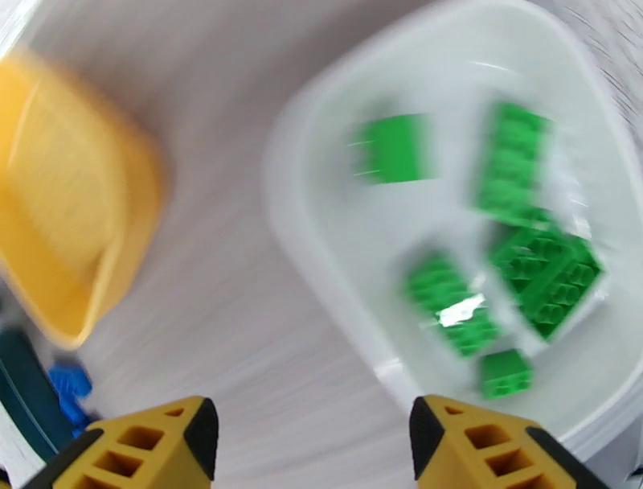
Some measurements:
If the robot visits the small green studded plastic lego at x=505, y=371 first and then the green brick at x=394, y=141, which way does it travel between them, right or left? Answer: left
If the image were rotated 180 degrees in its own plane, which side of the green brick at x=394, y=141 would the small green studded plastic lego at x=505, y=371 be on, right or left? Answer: left
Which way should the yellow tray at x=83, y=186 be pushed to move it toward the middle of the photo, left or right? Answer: right
